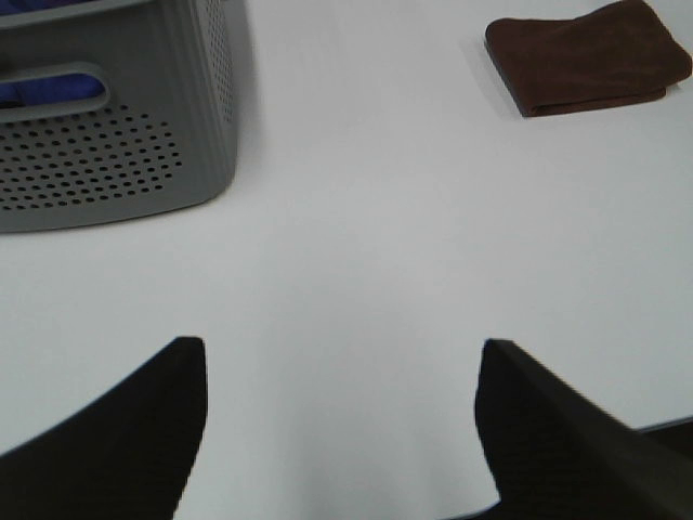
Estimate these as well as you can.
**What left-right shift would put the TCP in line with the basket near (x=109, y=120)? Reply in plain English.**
About 152 mm left, I think.

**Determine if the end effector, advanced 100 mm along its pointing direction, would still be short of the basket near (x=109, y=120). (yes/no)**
yes

